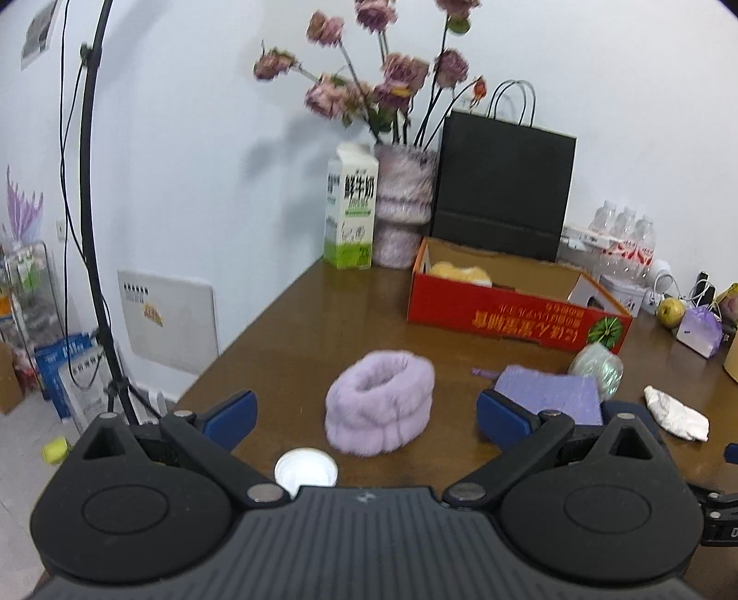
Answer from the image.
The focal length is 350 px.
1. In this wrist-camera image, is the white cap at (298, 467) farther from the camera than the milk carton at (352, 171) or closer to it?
closer
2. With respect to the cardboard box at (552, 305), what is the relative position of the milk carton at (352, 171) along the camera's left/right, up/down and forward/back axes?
26.6 centimeters left, 23.3 centimeters up, 16.6 centimeters forward
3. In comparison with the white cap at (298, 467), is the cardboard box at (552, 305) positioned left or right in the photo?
right
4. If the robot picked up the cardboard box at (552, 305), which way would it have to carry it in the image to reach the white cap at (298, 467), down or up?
down
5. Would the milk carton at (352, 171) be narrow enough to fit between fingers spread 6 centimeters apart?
no
